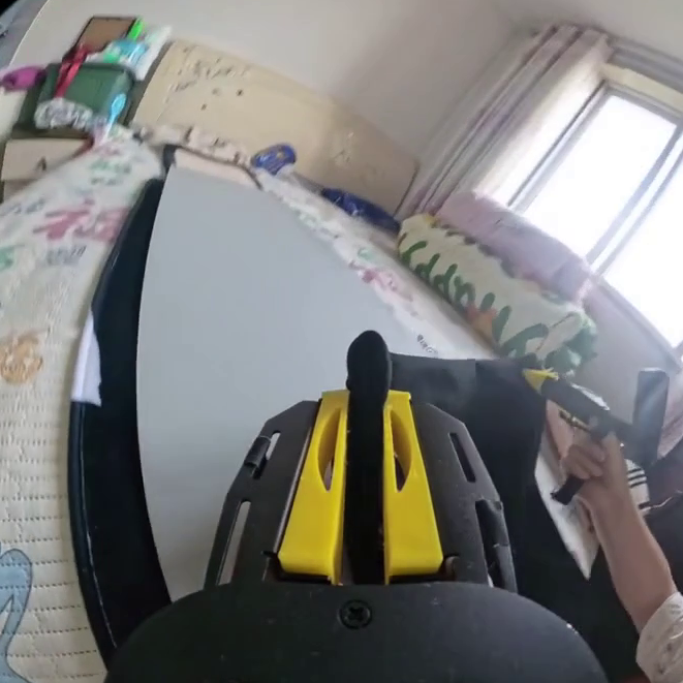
[request] Give me the range from the camera to pixel [162, 472]. Roughly is fine.
[reply] 0.19 metres.
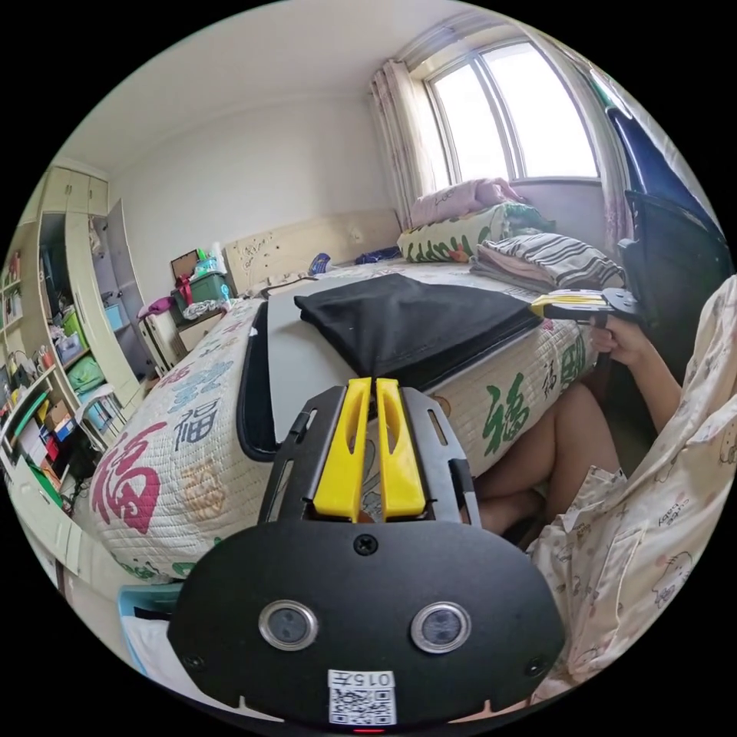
[request] Give me the range from the camera to pixel [487, 224]. Roughly is fine.
[reply] 0.93 metres.
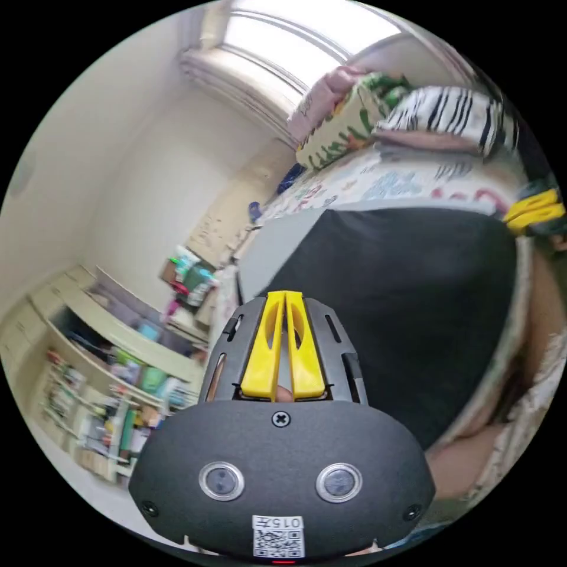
[request] Give me the range from the camera to pixel [409, 172]. Roughly is fine.
[reply] 0.31 metres.
